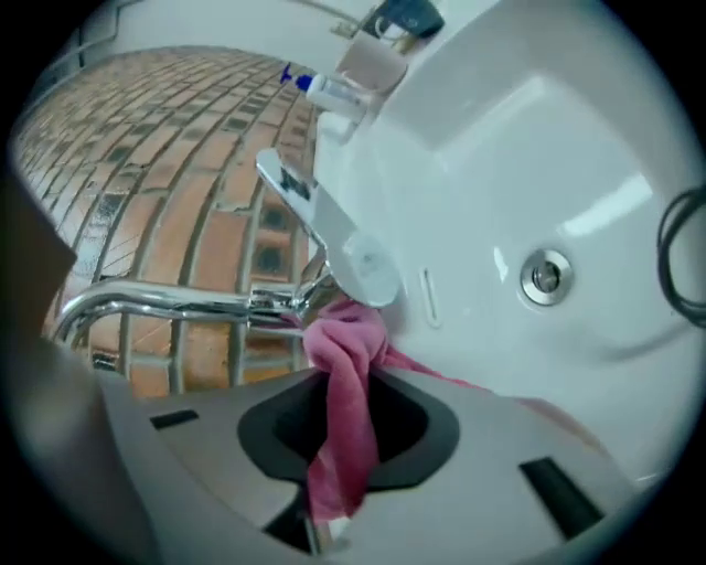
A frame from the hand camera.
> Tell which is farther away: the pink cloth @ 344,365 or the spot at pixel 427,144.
spot at pixel 427,144
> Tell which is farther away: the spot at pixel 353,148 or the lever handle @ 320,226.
spot at pixel 353,148
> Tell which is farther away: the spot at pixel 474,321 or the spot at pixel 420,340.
spot at pixel 420,340
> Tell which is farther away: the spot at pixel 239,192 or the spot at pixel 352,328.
spot at pixel 239,192
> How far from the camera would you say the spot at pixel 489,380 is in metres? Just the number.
0.085
